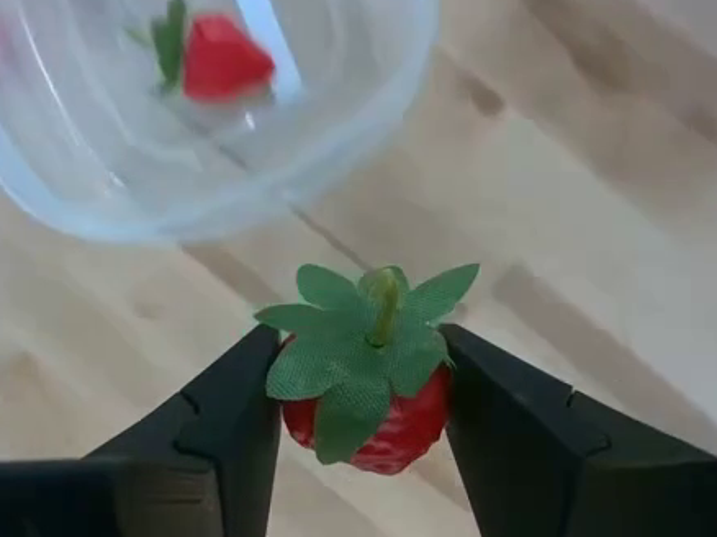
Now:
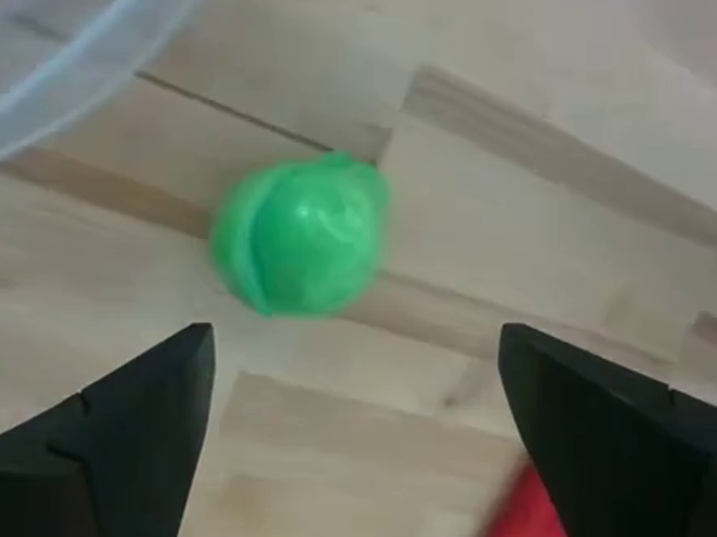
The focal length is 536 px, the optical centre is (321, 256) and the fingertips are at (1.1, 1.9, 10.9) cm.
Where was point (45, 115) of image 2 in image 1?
[230, 222]
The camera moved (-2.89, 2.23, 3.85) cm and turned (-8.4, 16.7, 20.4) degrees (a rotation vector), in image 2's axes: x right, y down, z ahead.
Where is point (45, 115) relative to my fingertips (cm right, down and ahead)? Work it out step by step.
Match in image 1: (230, 222)
Lens distortion: small
With the camera's turn undone = (230, 222) rotated by (8.4, -16.7, -20.4) degrees = (34, 204)
Shift in y = 204 - 115 = 89 px
Pixels from centre = 204 - 256 = -52 px
Depth = (focal length * move down - pixels from centre * move ahead) / shift = (536 * 2.23 - (-52) * 3.85) / 89 = (1195.28 - (-200.2)) / 89 = 1395.48 / 89 = 15.7 cm
Right of the camera = (x - centre x) * depth / focal length = (45 - 321) * 15.7 / 536 = -8.1 cm
Down from the camera = (y - centre y) * depth / focal length = (115 - 256) * 15.7 / 536 = -4.1 cm
From the fingertips = (right, down, depth) - fingertips = (-8.1, -4.1, 15.7) - (1.1, 1.9, 10.9) = (-9.2, -6.0, 4.8) cm
If I closed now, would that point be between the fingertips? no
